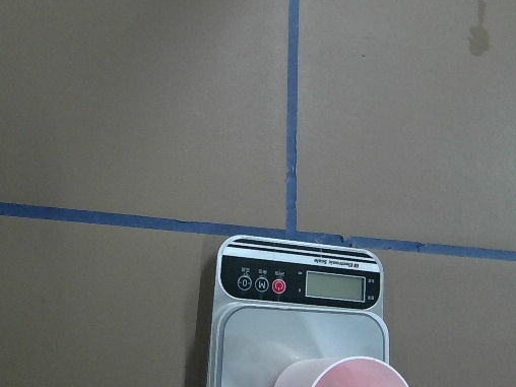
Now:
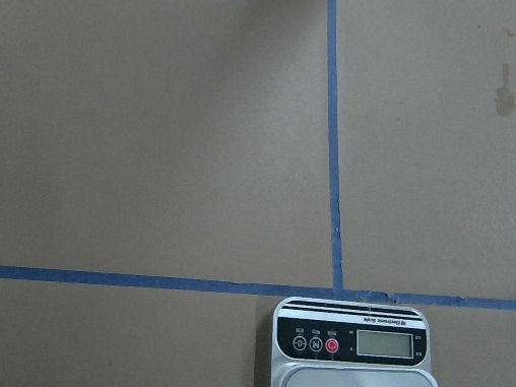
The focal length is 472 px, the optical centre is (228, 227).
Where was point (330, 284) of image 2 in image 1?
[283, 225]
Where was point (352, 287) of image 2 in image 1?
[306, 229]
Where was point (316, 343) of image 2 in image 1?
[262, 283]
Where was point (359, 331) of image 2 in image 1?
[308, 272]
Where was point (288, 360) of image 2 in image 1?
[232, 299]
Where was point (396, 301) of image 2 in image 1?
[352, 244]
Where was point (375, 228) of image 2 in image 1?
[333, 168]
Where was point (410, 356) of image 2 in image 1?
[362, 299]
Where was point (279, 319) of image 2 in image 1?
[224, 257]
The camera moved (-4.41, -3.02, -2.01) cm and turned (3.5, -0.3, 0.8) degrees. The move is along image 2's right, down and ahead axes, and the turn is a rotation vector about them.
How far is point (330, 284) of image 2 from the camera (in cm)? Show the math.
Same point in image 1: (283, 225)
Lens distortion: small
Corrected for the turn = (283, 225) rotated by (-3.5, 0.3, -0.8) degrees = (286, 253)
Parallax in x = 286 - 330 = -44 px
Pixels from centre = 286 - 228 = 58 px
Depth = (focal length * move right - pixels from centre * move ahead) / parallax = (472 * (-4.41) - 58 * (-2.01)) / (-44) = (-2081.52 - (-116.58)) / (-44) = -1964.94 / (-44) = 44.7 cm
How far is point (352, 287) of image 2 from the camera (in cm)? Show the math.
Same point in image 1: (306, 229)
Lens distortion: small
Corrected for the turn = (306, 229) rotated by (-3.5, 0.3, -0.8) degrees = (309, 257)
Parallax in x = 309 - 352 = -43 px
Pixels from centre = 309 - 228 = 81 px
Depth = (focal length * move right - pixels from centre * move ahead) / parallax = (472 * (-4.41) - 81 * (-2.01)) / (-43) = (-2081.52 - (-162.81)) / (-43) = -1918.71 / (-43) = 44.6 cm
